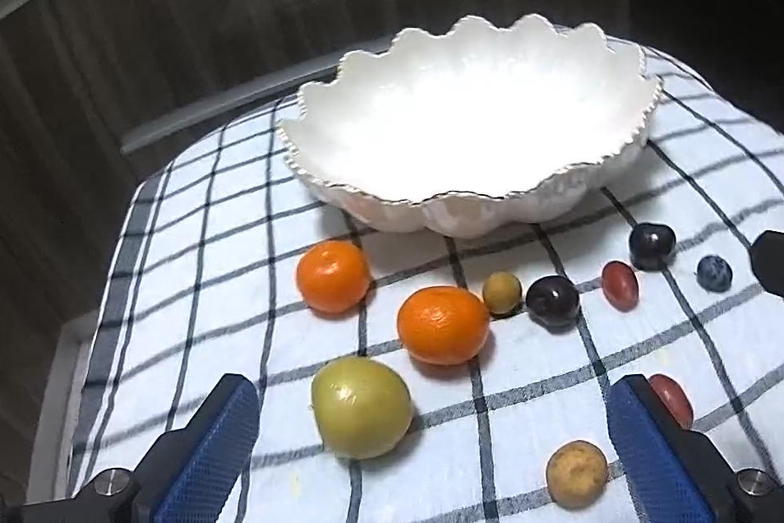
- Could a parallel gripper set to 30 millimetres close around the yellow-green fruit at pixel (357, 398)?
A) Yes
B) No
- B) No
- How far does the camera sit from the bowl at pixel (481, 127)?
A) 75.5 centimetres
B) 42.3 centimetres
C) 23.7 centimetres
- B) 42.3 centimetres
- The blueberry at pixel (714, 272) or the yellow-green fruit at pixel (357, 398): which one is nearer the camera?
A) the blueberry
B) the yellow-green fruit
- B) the yellow-green fruit
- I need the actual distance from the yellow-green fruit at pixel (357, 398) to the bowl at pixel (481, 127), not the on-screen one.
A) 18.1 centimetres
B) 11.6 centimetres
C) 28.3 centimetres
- C) 28.3 centimetres
